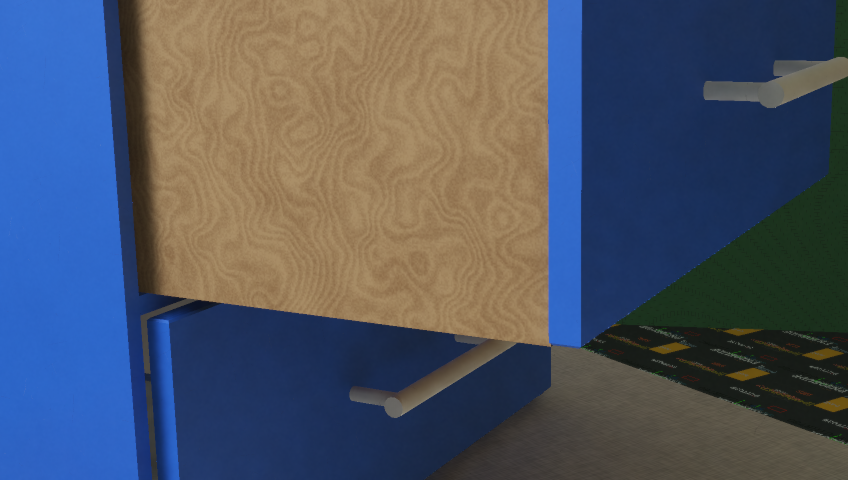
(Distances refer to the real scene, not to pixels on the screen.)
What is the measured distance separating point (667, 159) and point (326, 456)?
248 millimetres

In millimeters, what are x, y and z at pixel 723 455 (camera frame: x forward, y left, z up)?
(798, -186, -134)

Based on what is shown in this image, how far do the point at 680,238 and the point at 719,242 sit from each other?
0.059 m

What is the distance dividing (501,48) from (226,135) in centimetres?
12.5

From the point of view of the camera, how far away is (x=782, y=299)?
3743 mm

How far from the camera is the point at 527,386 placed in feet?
2.842

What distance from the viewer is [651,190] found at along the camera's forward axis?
49.4 cm

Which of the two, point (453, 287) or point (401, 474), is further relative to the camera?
point (401, 474)

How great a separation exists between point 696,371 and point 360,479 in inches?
111.69

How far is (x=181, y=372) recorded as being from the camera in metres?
0.543

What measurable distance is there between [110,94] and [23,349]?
12.9 centimetres

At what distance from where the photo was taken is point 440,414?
757 mm

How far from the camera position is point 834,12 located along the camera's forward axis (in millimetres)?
757

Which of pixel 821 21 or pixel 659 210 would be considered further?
pixel 821 21

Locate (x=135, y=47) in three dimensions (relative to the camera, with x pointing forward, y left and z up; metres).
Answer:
(0.515, 0.116, 0.077)

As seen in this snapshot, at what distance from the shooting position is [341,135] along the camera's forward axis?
0.476m

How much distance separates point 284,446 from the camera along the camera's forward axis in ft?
2.020

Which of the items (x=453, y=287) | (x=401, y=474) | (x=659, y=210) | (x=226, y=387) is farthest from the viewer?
(x=401, y=474)

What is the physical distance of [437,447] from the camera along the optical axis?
75.7 cm

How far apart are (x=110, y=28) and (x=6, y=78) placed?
0.197 ft

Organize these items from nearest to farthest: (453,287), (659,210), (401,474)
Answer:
(453,287) → (659,210) → (401,474)

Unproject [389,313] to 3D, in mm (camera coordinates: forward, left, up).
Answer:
(481, 13, -28)
